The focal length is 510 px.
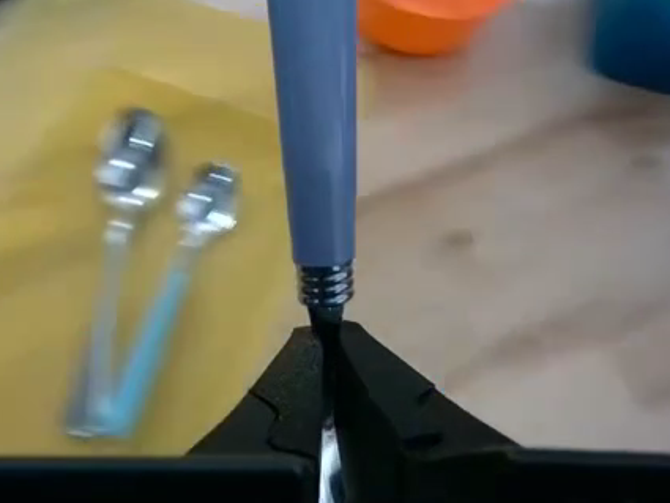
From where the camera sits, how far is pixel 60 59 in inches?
12.06

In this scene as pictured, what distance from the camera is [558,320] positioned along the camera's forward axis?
0.986ft

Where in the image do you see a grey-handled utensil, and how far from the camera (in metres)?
(311, 119), 0.085 metres

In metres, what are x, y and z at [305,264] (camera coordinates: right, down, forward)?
(-0.006, 0.002, 0.096)

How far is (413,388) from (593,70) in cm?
37.0

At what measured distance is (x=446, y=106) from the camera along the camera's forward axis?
344 mm

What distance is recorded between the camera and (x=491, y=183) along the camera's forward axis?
327mm

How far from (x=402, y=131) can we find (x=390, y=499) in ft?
0.955

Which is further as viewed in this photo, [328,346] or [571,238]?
[571,238]

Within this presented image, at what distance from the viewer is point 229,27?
0.882ft

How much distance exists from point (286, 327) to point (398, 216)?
9.5 centimetres

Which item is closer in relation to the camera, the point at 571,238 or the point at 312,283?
the point at 312,283

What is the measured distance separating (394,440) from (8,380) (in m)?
0.250

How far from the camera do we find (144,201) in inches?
11.14

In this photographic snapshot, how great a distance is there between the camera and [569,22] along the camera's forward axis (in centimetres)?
38.9

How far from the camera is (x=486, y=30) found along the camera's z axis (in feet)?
1.228

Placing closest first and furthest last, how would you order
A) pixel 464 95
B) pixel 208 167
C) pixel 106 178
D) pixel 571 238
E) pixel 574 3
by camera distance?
pixel 106 178 → pixel 208 167 → pixel 571 238 → pixel 464 95 → pixel 574 3

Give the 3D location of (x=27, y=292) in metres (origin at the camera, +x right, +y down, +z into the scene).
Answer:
(-0.165, 0.022, 0.256)
